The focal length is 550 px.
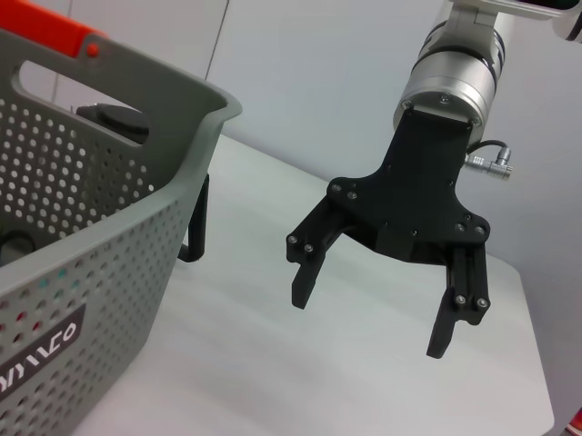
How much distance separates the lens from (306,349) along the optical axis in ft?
1.543

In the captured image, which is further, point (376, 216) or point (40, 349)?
point (376, 216)

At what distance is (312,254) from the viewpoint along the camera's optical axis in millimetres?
338

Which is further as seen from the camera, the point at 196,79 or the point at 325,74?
the point at 325,74

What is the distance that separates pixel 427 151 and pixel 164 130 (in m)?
0.175

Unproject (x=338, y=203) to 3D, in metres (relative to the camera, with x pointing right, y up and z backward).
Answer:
(0.033, 0.011, -0.341)

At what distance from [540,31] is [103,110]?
597 millimetres

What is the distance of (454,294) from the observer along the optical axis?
30.9 cm

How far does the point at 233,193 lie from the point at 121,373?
37.5 centimetres

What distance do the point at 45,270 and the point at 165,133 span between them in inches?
7.92

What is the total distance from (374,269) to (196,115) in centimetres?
35.8

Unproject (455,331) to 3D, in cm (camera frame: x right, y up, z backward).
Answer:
(18.0, -11.7, -59.0)

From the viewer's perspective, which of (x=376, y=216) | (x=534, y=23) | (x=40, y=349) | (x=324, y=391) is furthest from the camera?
(x=534, y=23)

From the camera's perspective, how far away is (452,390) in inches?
19.52

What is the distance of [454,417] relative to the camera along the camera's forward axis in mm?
462

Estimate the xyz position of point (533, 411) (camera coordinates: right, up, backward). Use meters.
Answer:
(0.228, -0.174, -0.512)

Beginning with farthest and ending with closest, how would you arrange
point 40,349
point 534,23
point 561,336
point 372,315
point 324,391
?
1. point 561,336
2. point 534,23
3. point 372,315
4. point 324,391
5. point 40,349

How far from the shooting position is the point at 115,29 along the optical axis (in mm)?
934

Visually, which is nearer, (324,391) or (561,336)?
(324,391)

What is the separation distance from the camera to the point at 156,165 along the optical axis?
38.8cm

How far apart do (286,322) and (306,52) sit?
0.506 metres

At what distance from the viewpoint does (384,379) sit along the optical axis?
1.549 ft

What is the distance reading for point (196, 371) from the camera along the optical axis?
0.400 metres
